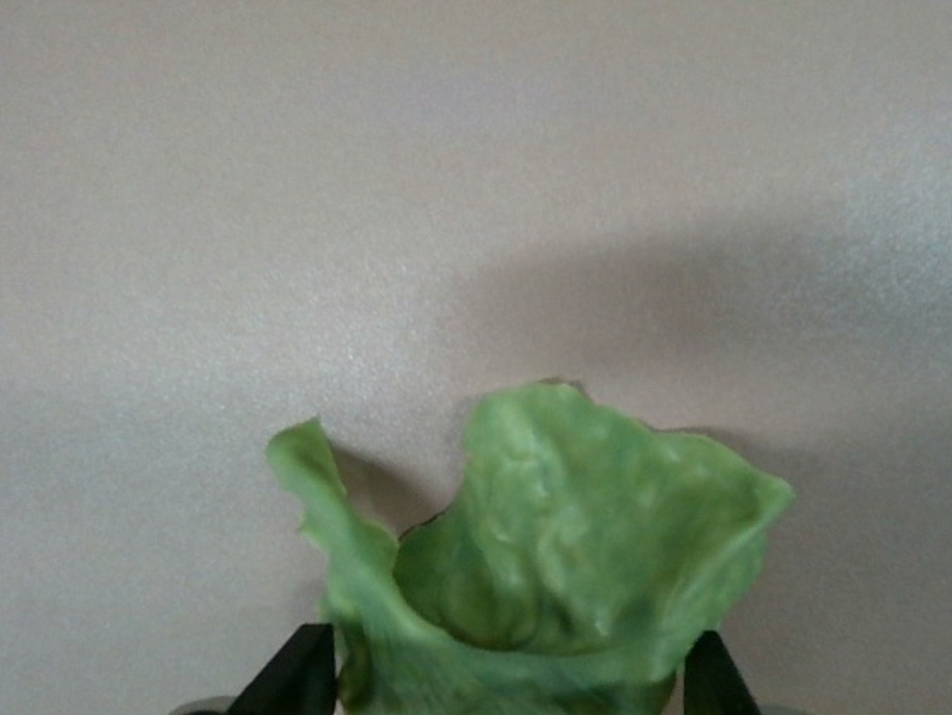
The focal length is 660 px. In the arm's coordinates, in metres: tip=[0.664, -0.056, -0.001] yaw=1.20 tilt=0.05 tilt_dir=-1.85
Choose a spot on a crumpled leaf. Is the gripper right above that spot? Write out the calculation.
Crumpled leaf: at (546, 589)
Going straight down, the gripper lands at: (509, 666)
Error right in the picture ~ 0.011 m
Error up in the picture ~ 0.028 m
Picture right, in the arm's axes = (cos(yaw), sin(yaw)) = (cos(1.20), sin(1.20)) = (0.362, 0.932)
Picture up, in the arm's axes = (-sin(yaw), cos(yaw)) = (-0.932, 0.362)
Move = error right * picture right + error up * picture up = 0.011 * (0.362, 0.932) + 0.028 * (-0.932, 0.362) = (-0.022, 0.020) m
New position = tip + move = (0.664, -0.056) + (-0.022, 0.020) = (0.642, -0.036) m
Length of the move = sqrt((-0.022)**2 + 0.020**2) = 0.030 m
Lined up (within 0.02 m)? 0.030 >= 0.02, so no
